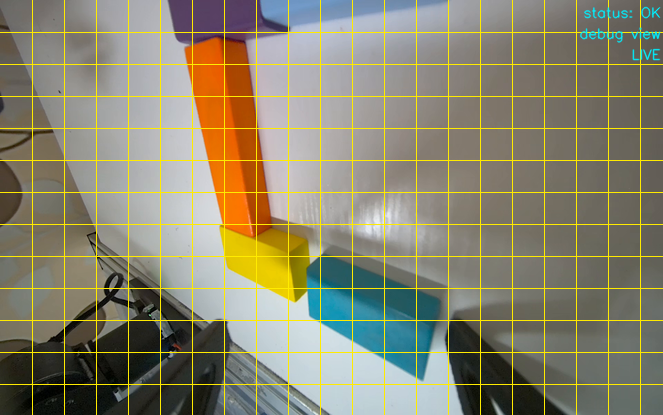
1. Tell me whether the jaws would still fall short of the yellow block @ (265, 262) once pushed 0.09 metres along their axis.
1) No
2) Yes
1
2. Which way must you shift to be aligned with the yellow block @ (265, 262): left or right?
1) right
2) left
2
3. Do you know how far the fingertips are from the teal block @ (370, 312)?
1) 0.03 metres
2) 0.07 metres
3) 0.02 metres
3
